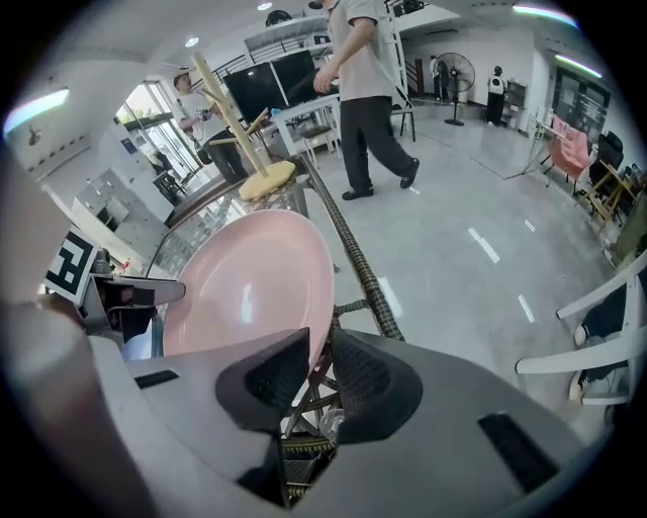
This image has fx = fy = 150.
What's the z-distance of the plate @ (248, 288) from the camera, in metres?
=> 0.154 metres
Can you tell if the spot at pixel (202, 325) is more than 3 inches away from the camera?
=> Yes
